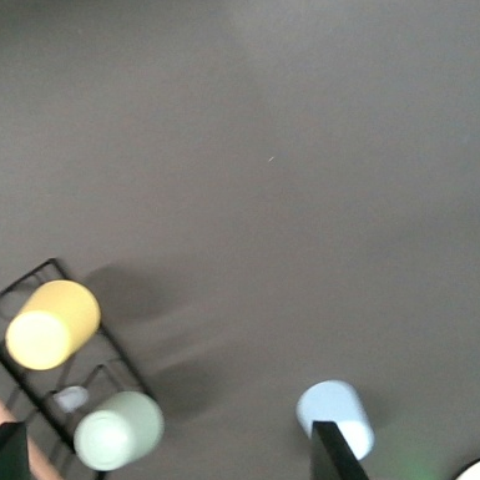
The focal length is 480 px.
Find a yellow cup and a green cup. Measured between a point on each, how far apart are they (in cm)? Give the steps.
Yellow cup: at (56, 322), depth ≈ 43.7 cm
Green cup: at (122, 429), depth ≈ 46.2 cm
Offset across the image ≈ 12.0 cm
Depth offset = 46.2 − 43.7 = 2.5 cm
Total distance = √(offset across the image² + depth offset²) = √(12.0² + 2.5²) = 12.3 cm
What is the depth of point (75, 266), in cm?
57.9
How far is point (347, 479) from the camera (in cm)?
11.5
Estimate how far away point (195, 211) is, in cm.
56.7
